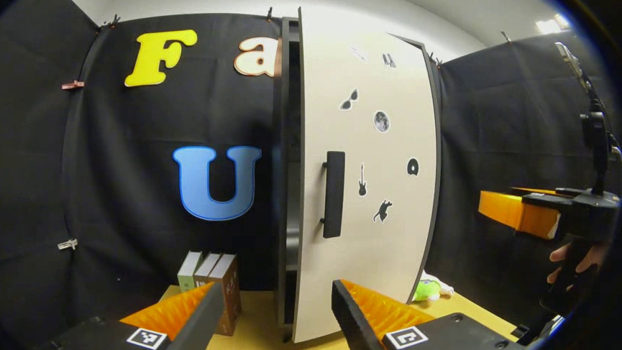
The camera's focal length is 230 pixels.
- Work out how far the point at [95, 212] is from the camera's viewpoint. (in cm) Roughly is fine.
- Approx. 56 centimetres.
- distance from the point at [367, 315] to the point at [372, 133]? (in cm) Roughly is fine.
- Approx. 38 centimetres.
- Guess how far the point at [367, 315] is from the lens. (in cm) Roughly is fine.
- Approx. 10 centimetres.
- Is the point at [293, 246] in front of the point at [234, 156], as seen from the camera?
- Yes.
